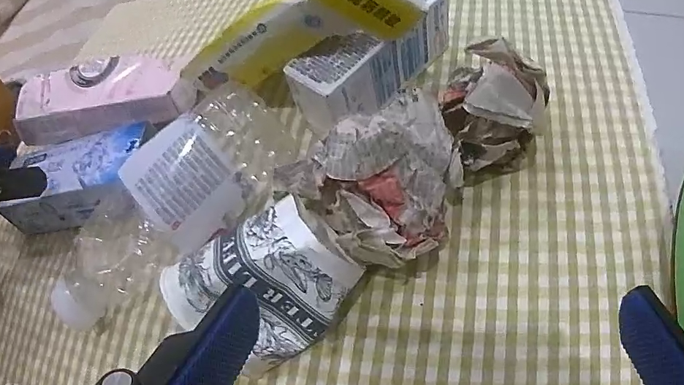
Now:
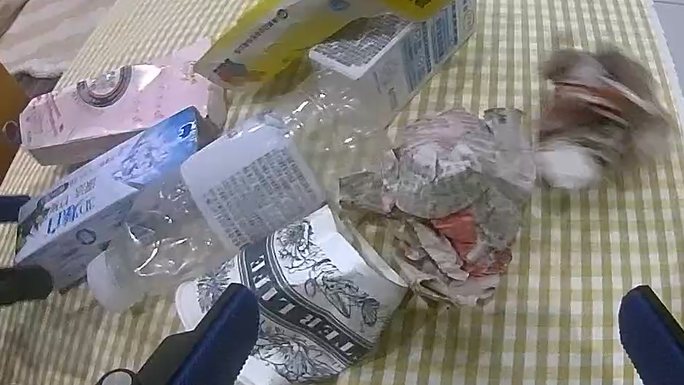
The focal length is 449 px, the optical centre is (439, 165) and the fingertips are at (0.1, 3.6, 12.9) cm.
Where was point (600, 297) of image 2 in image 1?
[566, 294]
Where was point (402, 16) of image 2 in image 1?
[372, 35]
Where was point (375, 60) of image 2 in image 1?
[344, 78]
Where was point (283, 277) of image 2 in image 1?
[247, 253]
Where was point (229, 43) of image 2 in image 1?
[213, 53]
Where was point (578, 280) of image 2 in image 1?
[545, 278]
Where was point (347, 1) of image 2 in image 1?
[321, 19]
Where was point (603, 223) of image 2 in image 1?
[569, 224]
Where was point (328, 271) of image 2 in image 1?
[284, 247]
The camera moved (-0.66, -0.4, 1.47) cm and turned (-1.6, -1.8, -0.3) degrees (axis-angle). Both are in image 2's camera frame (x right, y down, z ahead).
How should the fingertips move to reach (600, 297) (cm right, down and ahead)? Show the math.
Same point in image 1: (566, 294)
Lens distortion: too large to triangulate
Estimated depth ≈ 19.4 cm
Right of the camera ≈ 7.5 cm
Down from the camera ≈ 6.2 cm
From the fingertips = (right, down, depth) − fingertips = (7.5, 6.2, 19.4) − (0.1, 3.6, 12.9) = (7.4, 2.6, 6.5) cm
Would the fingertips close on that exact spot? no
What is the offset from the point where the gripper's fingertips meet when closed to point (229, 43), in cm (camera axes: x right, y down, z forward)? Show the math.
Same point in image 1: (213, 53)
Lens distortion: too large to triangulate
Estimated depth ≈ 22.0 cm
Right of the camera ≈ -11.5 cm
Down from the camera ≈ -6.7 cm
From the fingertips = (right, down, depth) − fingertips = (-11.5, -6.7, 22.0) − (0.1, 3.6, 12.9) = (-11.6, -10.3, 9.1) cm
Would the fingertips close on that exact spot? no
